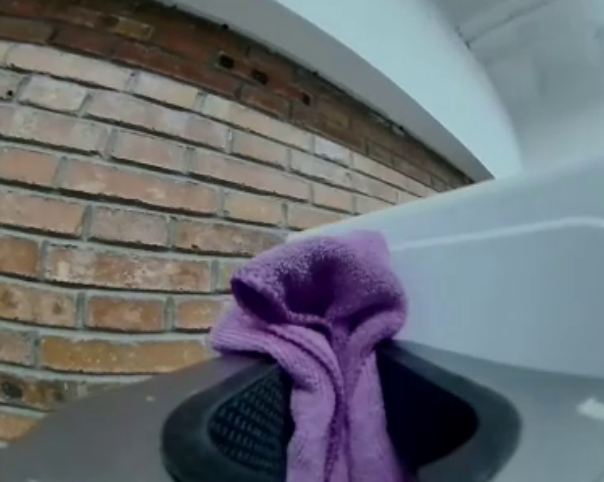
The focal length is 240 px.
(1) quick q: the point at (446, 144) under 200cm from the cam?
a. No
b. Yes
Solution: b
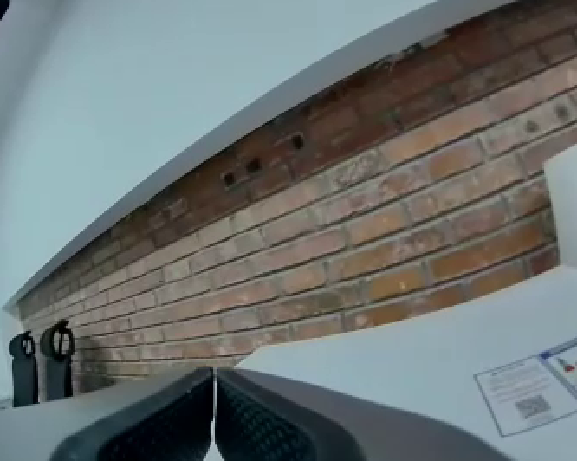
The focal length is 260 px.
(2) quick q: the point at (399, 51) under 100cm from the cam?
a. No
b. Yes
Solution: b
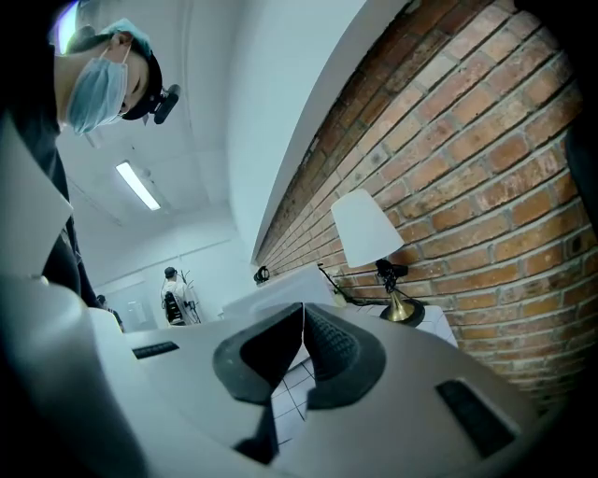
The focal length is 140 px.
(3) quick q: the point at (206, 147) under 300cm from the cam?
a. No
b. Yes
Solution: b
